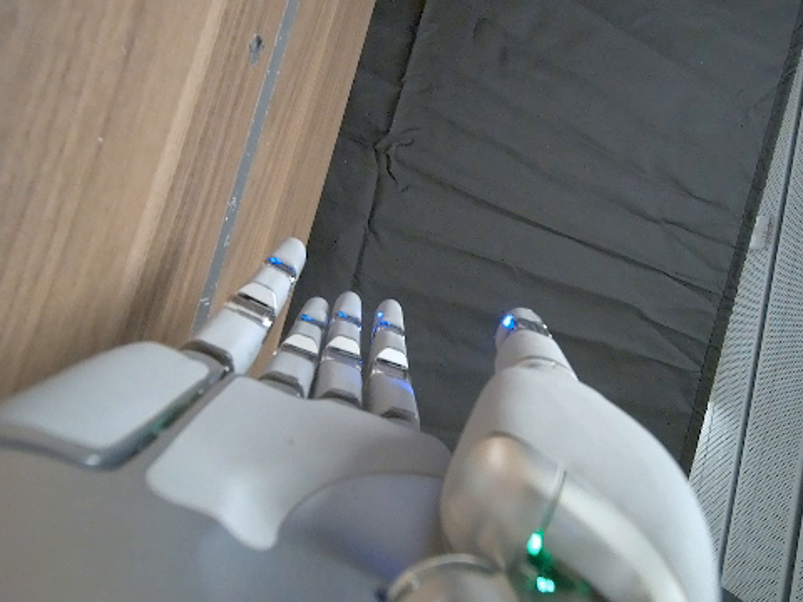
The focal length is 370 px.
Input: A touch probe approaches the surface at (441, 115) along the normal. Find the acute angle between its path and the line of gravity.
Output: Approx. 81 degrees
